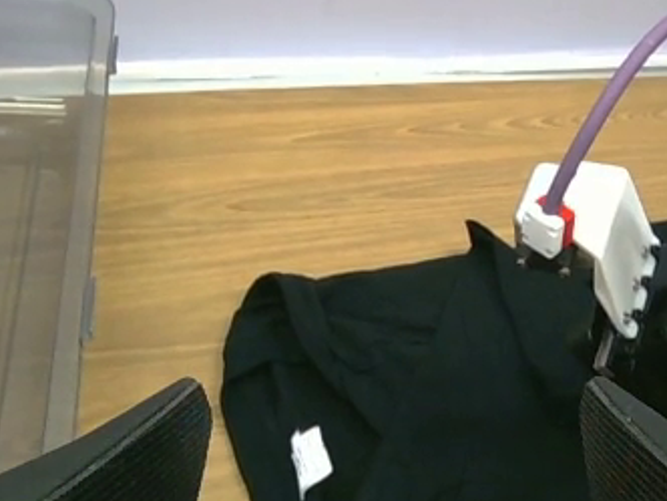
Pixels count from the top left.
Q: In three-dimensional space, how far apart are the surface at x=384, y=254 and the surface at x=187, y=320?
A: Around 14.5 cm.
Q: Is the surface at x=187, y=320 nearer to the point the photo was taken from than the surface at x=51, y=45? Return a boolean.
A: True
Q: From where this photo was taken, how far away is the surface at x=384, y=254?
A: Around 56.1 cm.
